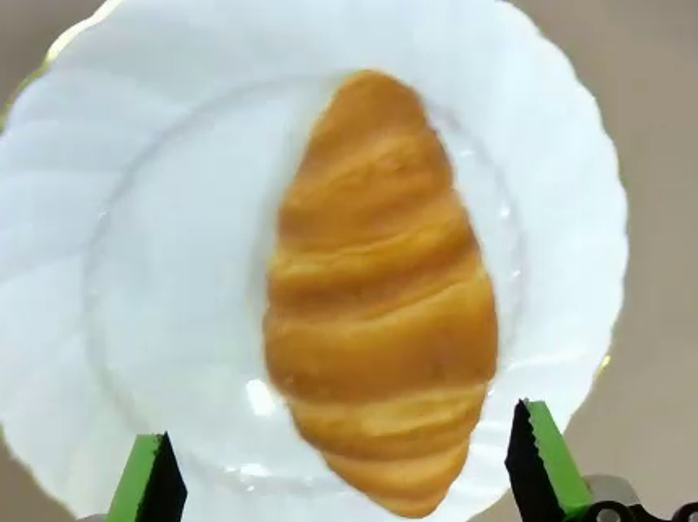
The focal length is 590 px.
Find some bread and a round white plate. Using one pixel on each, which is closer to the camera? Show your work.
Bread: at (383, 293), depth ≈ 14.8 cm
Round white plate: at (100, 278), depth ≈ 16.9 cm
Comparison: 14.8 < 16.9
Closer to the camera: bread
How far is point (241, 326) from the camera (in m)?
0.184
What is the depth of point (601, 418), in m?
0.237
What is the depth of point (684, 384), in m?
0.241
